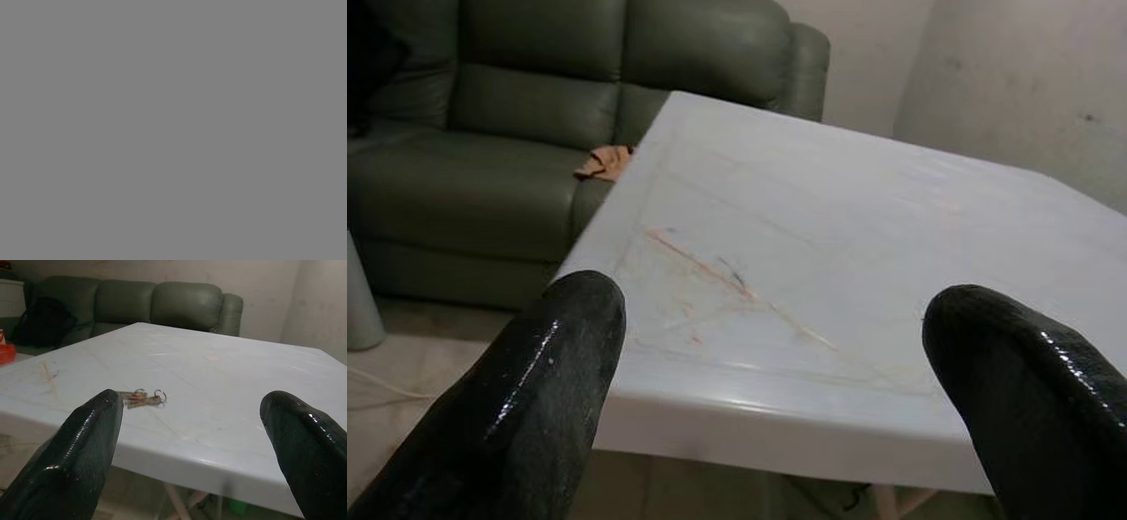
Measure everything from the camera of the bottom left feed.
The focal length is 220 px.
Is the keys located at column 144, row 398 less than 17 cm out from the lens?
No.

Which one is farther, camera-wise: pixel column 97, row 445 or pixel column 239, row 459?
Farther: pixel column 239, row 459

What is the distance between the keys located at column 144, row 398 and pixel column 97, row 445, measured point to point (centimeters)?
Roughly 28.2 cm.

Depth of pixel column 11, row 400 from the viewer (centimeters)?
Looks like 32.5 cm.

If you measured straight from pixel column 11, row 400 to pixel column 132, row 383 with a ruler, what would you get (centimeters)?
Roughly 18.6 cm in a straight line.

